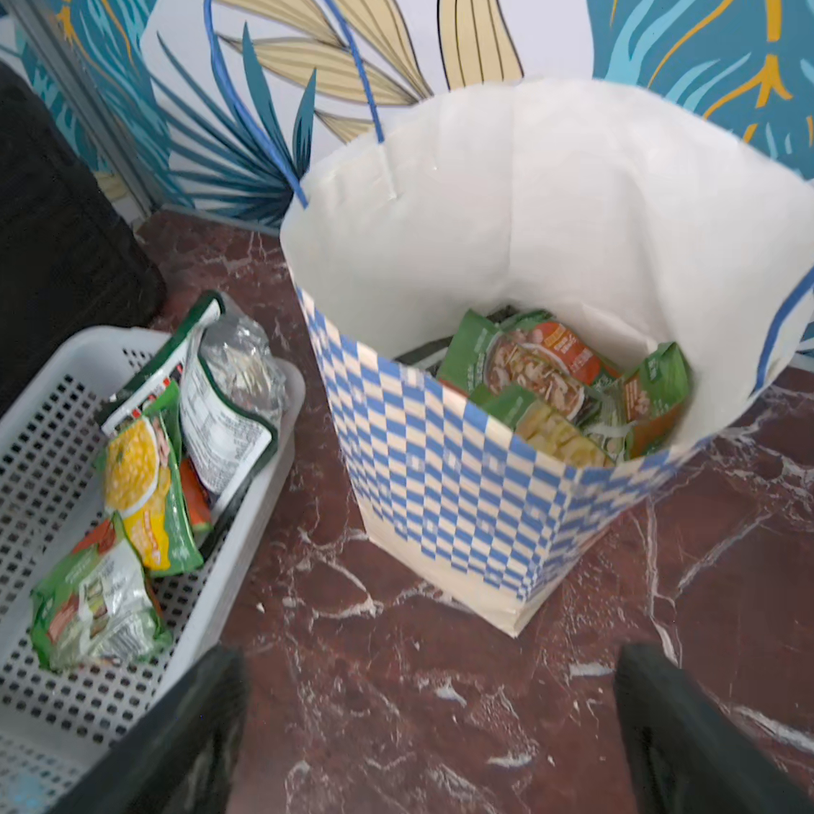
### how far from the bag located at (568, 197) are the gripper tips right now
about 381 mm

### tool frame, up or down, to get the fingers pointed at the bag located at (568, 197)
up

